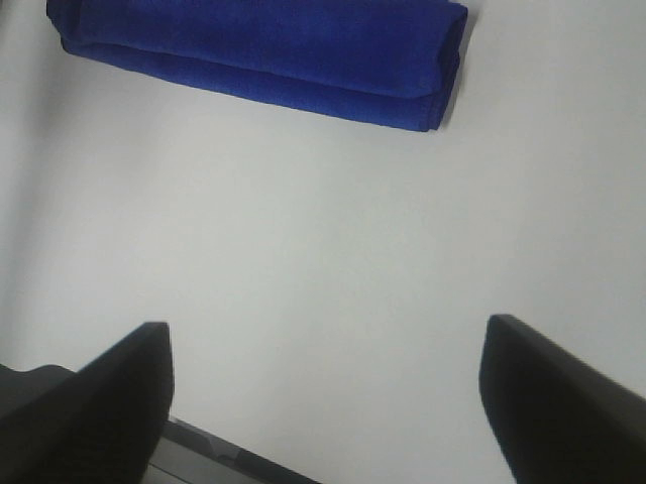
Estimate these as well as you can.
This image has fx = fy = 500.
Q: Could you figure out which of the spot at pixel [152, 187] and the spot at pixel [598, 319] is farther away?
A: the spot at pixel [152, 187]
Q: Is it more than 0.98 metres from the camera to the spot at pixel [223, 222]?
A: no
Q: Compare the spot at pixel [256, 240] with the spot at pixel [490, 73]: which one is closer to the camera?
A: the spot at pixel [490, 73]
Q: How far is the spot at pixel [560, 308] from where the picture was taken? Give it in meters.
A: ~0.330 metres
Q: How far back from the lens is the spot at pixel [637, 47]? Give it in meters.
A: ~0.315 metres
